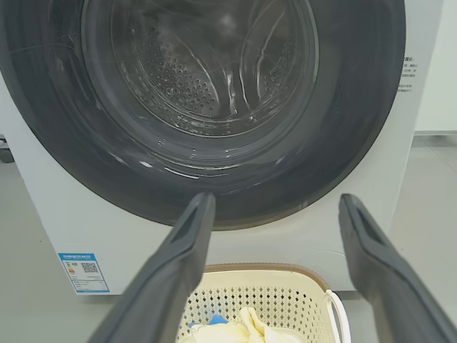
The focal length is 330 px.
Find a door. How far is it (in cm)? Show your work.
Pixel: (361, 59)
Edge pixels: (4, 78), (399, 78)
Size in the image = 399 − 4 = 395 px
Real size ≈ 47.4 cm
Distance from the camera = focal length × real size ÷ size in the image = 330 × 47.4 ÷ 395 = 39.6 cm
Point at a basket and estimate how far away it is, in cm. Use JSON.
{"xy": [283, 278], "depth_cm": 54.0}
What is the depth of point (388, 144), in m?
0.469
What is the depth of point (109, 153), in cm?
45.2
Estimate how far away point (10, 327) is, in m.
0.582
